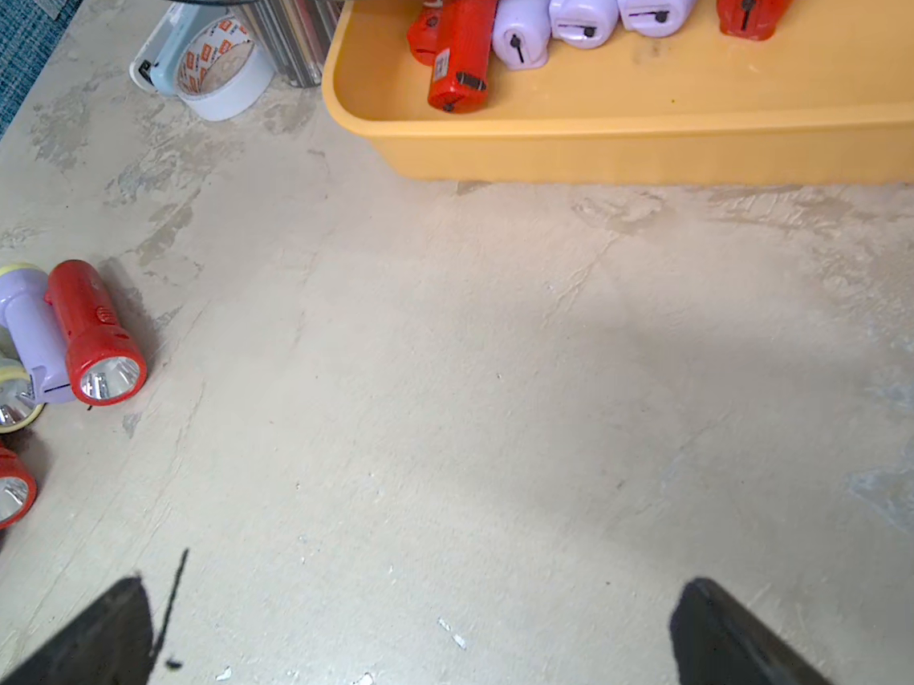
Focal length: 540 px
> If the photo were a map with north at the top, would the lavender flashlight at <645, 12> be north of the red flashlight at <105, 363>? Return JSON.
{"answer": "yes"}
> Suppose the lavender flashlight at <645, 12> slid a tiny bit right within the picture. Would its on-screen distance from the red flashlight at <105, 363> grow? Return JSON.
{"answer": "yes"}
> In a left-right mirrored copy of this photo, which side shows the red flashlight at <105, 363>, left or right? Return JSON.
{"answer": "right"}
